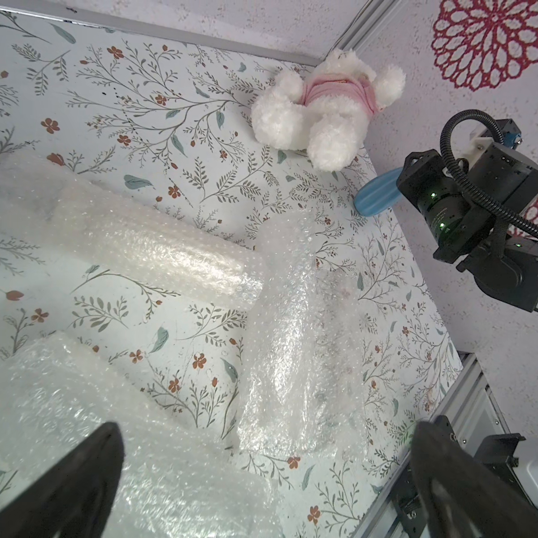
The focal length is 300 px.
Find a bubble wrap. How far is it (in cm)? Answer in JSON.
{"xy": [42, 204], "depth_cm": 24.5}
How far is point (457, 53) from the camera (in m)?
0.592
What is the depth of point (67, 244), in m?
0.262
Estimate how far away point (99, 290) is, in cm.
30.4
